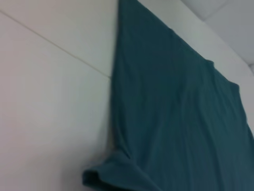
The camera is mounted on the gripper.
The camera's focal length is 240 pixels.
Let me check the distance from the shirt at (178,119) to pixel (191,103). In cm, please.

9.1 cm

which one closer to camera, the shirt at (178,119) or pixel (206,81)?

the shirt at (178,119)

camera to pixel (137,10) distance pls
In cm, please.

56.9 cm

